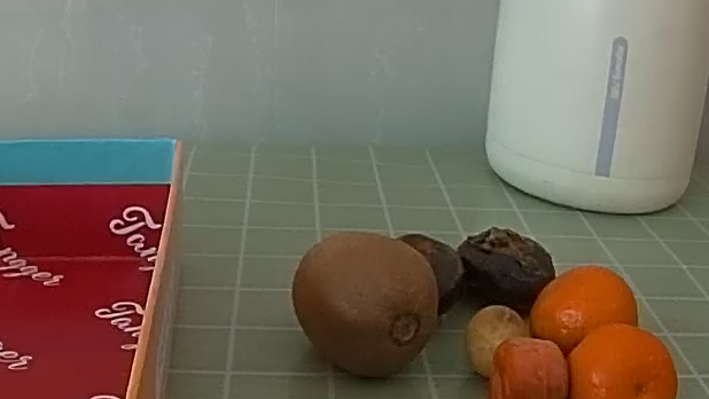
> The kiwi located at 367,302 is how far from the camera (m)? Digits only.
0.293
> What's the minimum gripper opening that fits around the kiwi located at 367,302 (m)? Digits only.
0.051
